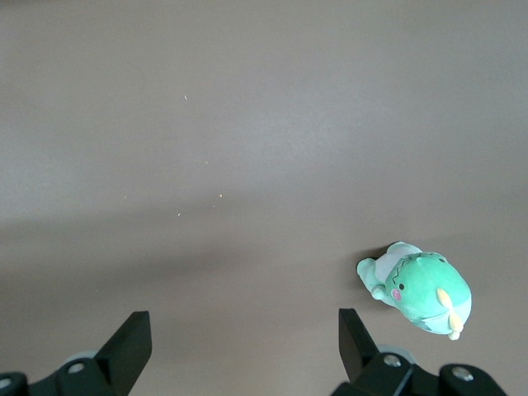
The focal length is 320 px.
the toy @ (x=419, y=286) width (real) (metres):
0.10
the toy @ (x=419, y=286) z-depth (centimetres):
42
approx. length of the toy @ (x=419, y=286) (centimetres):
15
